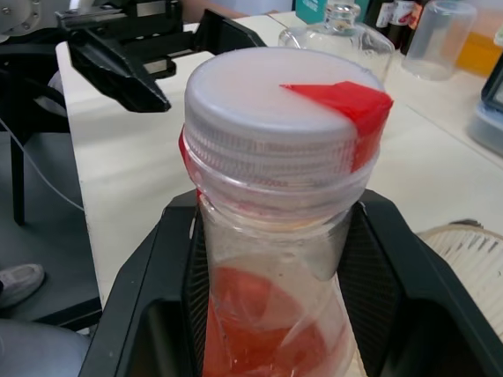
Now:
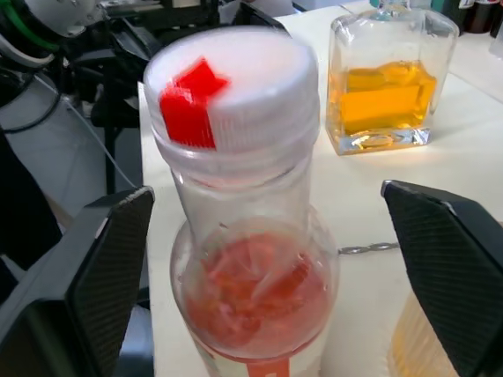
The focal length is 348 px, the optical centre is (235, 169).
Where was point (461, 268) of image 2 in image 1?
on the gripper
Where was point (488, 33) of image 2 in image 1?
[399, 50]
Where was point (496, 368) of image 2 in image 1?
on the gripper
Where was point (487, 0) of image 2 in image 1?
[398, 21]
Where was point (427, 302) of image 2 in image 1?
on the gripper
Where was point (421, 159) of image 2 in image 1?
hidden
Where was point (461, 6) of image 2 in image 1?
[378, 25]
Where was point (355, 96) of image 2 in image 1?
hidden
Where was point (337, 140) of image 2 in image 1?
hidden
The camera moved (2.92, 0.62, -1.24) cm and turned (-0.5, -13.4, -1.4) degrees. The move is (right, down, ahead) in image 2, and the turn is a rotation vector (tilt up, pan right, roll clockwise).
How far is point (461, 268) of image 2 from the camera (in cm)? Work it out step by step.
In image 1: it moves with the camera, so can't triangulate
Estimated depth: about 6.8 cm
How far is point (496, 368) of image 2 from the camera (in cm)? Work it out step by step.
In image 1: it moves with the camera, so can't triangulate
Estimated depth: about 6.2 cm
